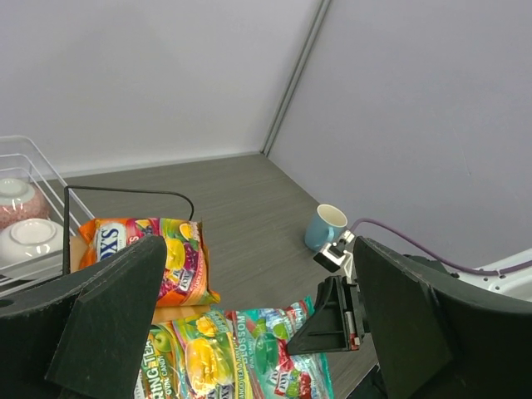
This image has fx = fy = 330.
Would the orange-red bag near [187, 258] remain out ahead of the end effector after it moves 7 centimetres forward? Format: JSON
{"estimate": true}

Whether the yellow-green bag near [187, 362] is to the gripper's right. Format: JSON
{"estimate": false}

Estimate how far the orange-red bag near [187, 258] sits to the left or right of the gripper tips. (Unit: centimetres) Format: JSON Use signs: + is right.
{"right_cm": -9.5}

